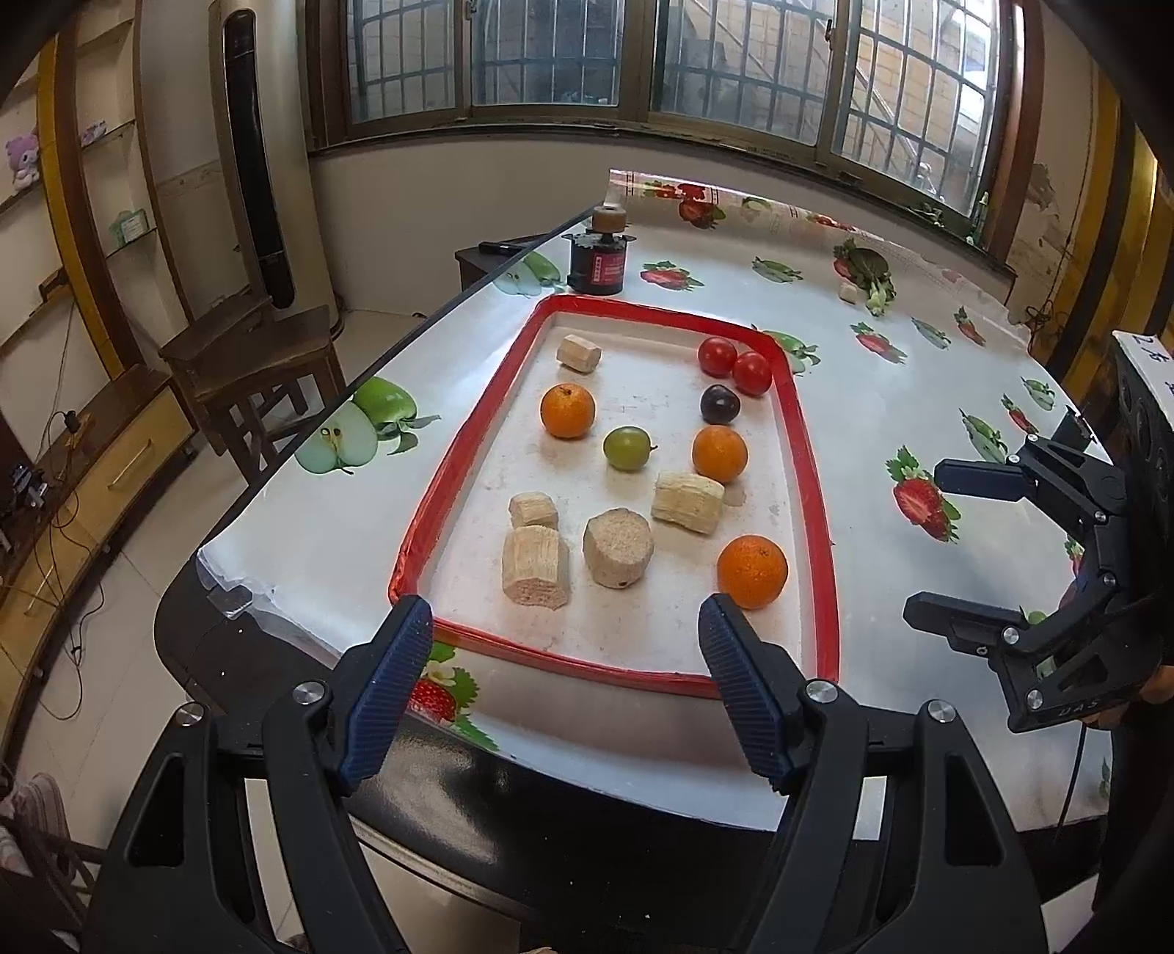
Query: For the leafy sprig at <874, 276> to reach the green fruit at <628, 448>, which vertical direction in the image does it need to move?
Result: down
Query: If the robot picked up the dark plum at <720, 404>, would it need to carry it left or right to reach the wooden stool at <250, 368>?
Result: left
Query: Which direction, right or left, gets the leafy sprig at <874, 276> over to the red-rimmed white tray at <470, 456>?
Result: left
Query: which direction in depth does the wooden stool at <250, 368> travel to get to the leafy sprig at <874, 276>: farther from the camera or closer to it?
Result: closer
